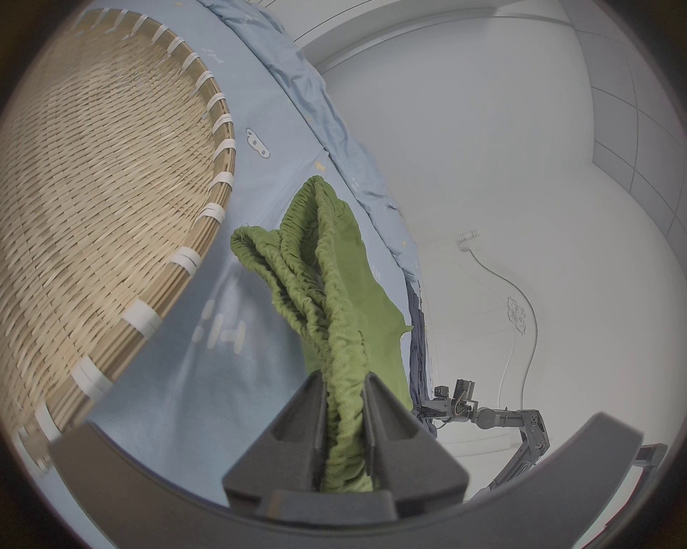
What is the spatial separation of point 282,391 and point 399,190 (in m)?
1.771

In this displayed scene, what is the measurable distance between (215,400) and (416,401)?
577mm

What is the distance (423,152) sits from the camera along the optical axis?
1.284 metres

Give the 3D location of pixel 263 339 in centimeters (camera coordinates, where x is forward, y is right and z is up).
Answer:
(15.8, -7.3, -6.0)

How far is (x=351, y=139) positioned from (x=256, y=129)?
0.398 m

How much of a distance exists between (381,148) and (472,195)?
3.298 feet

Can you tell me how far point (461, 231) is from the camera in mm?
1318

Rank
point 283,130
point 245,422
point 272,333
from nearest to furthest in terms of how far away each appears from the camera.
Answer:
point 245,422, point 272,333, point 283,130

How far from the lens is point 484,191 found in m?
1.444

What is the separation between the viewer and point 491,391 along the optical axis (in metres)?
0.671

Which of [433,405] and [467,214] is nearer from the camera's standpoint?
[433,405]

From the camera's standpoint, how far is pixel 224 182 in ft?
0.277

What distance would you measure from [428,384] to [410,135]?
1681mm

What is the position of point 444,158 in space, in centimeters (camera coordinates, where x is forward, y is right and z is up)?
(128.9, 85.7, 98.0)

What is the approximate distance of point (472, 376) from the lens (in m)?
0.768

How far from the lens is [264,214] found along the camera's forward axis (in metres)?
0.201

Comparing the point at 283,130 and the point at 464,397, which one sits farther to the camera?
the point at 464,397

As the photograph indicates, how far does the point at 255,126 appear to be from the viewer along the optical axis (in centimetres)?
22.0

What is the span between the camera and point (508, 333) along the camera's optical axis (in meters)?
0.770

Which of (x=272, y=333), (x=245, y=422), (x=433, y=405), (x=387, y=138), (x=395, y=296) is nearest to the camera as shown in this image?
(x=245, y=422)

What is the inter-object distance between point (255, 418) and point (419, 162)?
1.780m

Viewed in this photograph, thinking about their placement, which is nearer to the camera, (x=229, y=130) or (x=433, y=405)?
(x=229, y=130)

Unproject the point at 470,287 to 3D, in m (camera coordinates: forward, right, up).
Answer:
(1.041, 0.811, -0.084)
